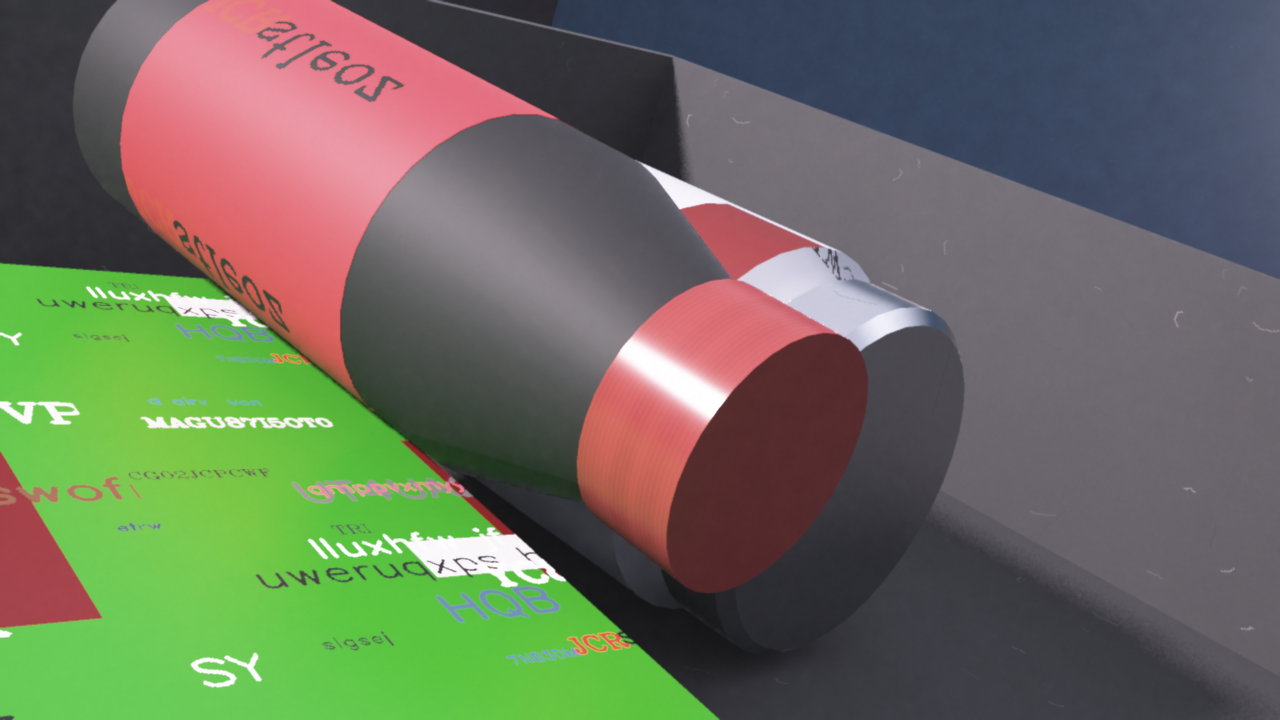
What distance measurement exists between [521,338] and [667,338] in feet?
0.052

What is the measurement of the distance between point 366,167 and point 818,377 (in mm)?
56

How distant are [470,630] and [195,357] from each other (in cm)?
6.2

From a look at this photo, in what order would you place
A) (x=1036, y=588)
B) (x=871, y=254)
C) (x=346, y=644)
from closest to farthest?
(x=346, y=644)
(x=1036, y=588)
(x=871, y=254)

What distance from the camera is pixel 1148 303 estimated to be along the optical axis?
282 mm

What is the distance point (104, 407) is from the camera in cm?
14.2

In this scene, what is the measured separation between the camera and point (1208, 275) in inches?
10.76

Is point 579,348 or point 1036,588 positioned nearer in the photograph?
point 579,348

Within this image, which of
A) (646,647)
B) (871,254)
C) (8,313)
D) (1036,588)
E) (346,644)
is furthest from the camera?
(871,254)

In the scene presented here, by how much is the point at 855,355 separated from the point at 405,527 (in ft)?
0.161

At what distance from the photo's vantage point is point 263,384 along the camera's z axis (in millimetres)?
161

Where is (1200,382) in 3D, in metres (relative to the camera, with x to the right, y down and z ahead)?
(0.115, 0.005, 0.275)

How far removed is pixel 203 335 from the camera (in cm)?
17.0

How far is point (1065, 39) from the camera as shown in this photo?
3.532 m

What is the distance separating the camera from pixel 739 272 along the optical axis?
19.1 centimetres

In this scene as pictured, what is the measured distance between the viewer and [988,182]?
12.00 inches

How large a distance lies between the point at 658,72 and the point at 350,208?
8.93 inches

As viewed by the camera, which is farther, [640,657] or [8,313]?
[8,313]

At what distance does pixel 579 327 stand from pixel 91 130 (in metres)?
0.092

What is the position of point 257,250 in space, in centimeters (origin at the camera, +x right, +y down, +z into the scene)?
(-4.6, -1.3, 15.9)

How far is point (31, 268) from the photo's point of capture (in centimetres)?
17.5

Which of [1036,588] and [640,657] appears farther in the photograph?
[1036,588]

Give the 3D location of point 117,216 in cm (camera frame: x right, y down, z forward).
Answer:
(-10.5, -2.9, 26.8)
